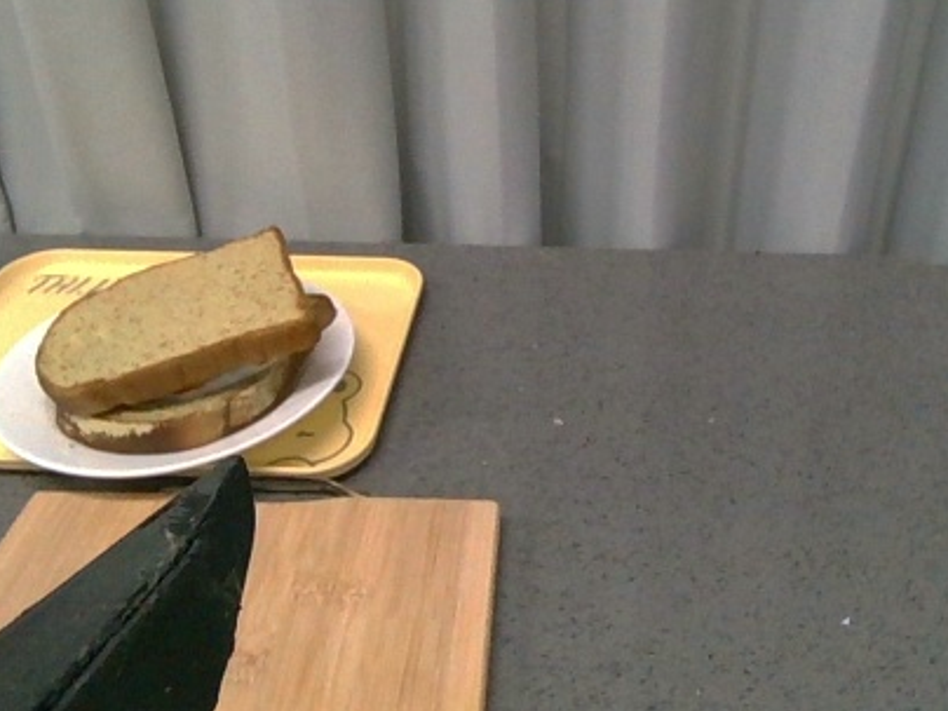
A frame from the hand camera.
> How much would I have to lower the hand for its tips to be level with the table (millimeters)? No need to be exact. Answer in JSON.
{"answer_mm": 284}
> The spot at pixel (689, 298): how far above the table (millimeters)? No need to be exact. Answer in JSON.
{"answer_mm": 0}
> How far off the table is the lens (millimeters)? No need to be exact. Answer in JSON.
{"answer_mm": 354}
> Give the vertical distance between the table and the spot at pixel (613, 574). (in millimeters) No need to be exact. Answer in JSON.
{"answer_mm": 0}
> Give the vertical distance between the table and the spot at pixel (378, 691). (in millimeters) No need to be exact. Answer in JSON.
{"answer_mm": 22}
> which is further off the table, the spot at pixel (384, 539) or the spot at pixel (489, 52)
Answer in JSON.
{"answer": "spot at pixel (489, 52)"}
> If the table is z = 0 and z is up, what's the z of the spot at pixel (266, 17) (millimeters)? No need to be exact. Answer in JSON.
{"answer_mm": 182}
